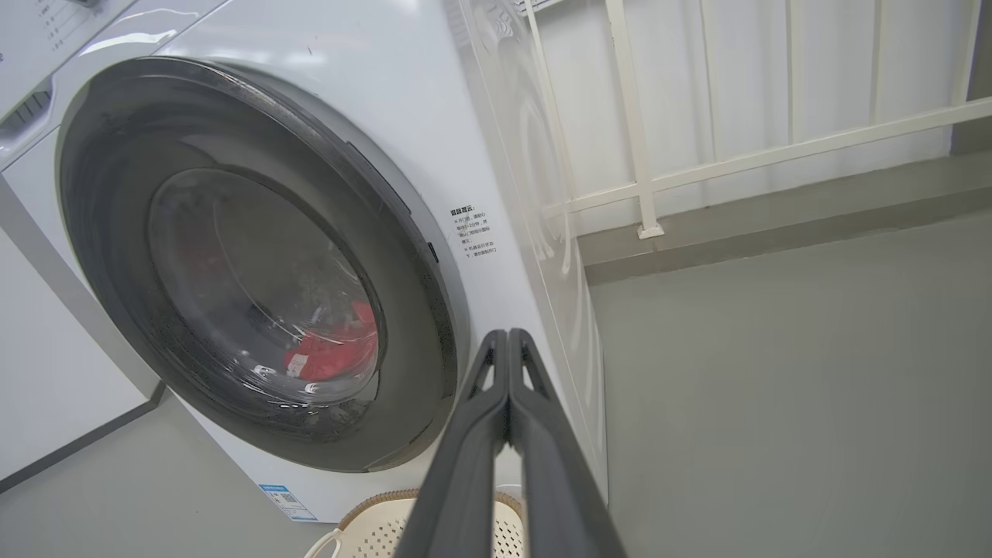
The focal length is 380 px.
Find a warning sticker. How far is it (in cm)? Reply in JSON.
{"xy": [470, 219], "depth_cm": 31.7}
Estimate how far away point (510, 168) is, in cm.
33.6
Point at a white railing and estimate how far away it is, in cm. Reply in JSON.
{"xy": [614, 194], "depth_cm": 101.6}
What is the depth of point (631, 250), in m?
1.010
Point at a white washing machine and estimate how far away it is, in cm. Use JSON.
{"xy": [280, 160], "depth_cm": 29.4}
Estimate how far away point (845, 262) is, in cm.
79.5
